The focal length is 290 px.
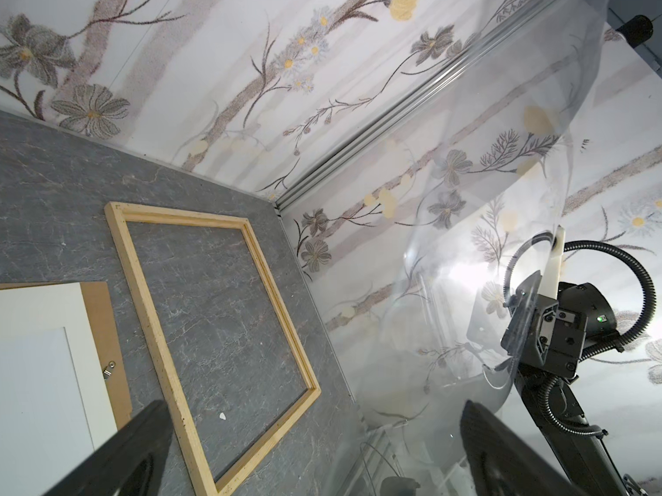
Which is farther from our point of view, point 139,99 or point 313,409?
point 313,409

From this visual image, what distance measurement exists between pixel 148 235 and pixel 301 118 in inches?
18.26

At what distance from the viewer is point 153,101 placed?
0.52 m

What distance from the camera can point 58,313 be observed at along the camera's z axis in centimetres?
32.9

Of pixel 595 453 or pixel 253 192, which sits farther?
pixel 253 192

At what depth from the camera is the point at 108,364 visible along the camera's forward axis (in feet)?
1.15

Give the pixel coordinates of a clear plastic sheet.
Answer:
(478, 212)

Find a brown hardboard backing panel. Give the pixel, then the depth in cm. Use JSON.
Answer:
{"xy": [102, 304], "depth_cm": 37.7}

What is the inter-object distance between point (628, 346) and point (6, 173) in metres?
1.14

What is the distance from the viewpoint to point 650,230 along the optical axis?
0.66 meters

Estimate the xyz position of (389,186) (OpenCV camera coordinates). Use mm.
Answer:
(176, -176, 894)

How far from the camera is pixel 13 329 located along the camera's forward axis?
0.29 metres

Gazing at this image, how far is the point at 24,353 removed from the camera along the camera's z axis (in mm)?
289

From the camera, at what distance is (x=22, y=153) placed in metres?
0.38

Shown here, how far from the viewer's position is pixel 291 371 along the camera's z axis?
0.65 metres

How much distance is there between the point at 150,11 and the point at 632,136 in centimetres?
97.5

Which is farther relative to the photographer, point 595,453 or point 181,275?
point 181,275

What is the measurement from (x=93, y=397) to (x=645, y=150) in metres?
1.08

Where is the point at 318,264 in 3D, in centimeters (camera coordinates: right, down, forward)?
(-4.1, 5.0, 97.6)
